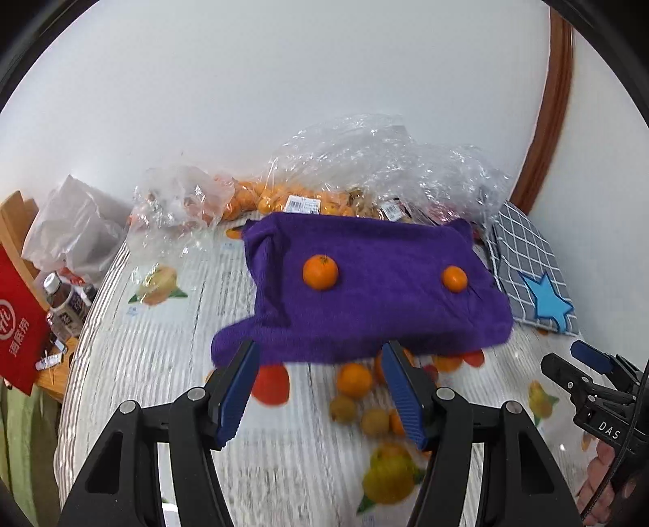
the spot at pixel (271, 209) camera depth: 41.0 centimeters
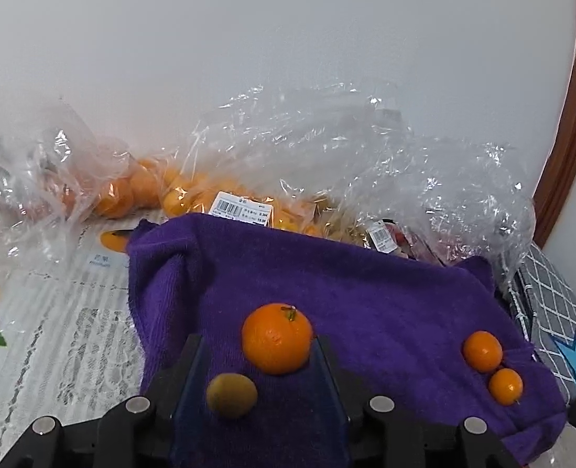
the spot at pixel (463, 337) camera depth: 27.2 centimeters
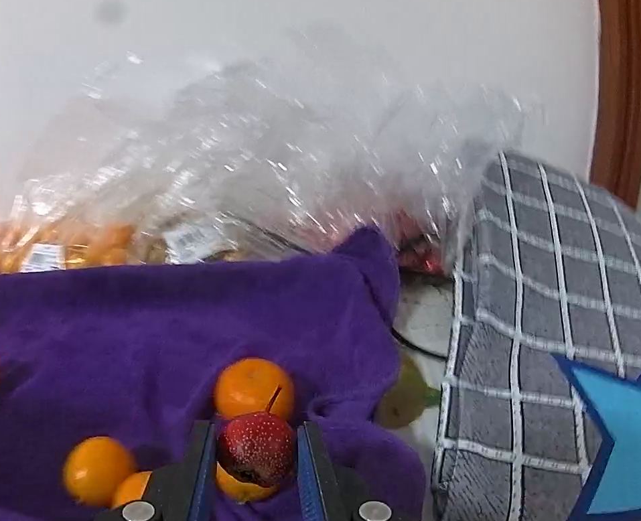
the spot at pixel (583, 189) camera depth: 32.0 centimeters
